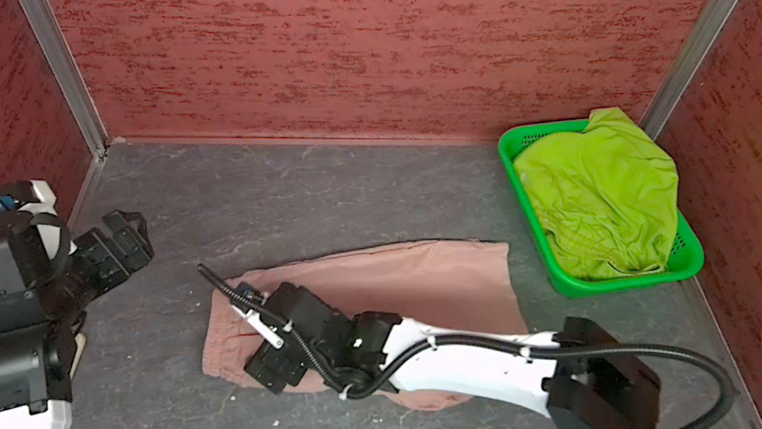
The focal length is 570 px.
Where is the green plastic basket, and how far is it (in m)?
(514, 142), 1.130 m
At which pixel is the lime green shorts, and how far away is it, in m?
(595, 193), 1.088 m
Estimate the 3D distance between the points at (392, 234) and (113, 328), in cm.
52.1
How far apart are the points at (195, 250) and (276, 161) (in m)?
0.26
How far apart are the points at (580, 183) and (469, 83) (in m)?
0.29
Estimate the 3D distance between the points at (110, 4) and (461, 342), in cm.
85.6
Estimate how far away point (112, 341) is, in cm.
94.2
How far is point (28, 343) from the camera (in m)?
0.44
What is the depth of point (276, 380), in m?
0.75
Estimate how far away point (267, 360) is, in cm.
74.2
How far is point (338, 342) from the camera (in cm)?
64.8
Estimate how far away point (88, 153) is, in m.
1.26
